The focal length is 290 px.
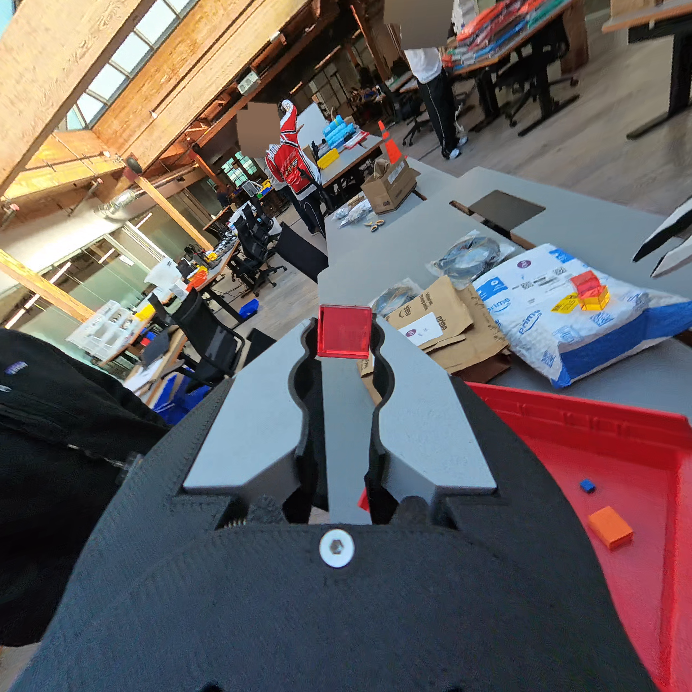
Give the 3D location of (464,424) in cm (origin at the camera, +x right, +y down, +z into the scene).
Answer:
(3.2, 2.1, 7.8)

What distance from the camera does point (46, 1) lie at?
2686 mm

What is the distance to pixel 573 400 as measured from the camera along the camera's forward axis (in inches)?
12.62

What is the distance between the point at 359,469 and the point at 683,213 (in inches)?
22.17

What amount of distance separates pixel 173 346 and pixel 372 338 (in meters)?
2.80

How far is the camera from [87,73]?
9.936ft

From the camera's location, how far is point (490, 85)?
3.51 m

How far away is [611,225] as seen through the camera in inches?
22.67

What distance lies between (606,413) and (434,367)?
0.33m

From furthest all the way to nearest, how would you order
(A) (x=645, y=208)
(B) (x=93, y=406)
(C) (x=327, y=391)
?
(A) (x=645, y=208) > (C) (x=327, y=391) > (B) (x=93, y=406)

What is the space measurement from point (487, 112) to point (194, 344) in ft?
14.95

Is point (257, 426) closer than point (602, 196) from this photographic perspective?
Yes

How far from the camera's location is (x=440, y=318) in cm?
59.7

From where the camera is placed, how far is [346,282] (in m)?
1.09

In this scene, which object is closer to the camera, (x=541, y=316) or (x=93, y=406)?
(x=541, y=316)

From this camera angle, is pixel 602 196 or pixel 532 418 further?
pixel 602 196

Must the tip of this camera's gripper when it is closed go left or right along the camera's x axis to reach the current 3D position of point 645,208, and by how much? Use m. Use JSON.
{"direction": "right", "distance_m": 1.654}

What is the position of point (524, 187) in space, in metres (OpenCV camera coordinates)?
(0.515, -0.457, 0.836)

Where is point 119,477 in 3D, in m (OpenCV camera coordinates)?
(-0.370, 0.215, 0.473)

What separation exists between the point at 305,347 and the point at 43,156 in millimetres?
7568

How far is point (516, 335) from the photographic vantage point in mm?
474

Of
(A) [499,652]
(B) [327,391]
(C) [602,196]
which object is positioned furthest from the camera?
(C) [602,196]

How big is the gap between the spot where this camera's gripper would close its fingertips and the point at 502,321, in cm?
45.1

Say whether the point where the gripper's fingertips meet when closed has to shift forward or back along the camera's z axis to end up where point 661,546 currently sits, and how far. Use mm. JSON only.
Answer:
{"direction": "forward", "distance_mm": 132}

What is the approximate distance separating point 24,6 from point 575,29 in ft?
17.79

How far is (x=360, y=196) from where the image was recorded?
2014 millimetres

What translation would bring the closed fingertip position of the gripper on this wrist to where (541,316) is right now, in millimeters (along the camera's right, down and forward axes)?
(296, -30, 287)
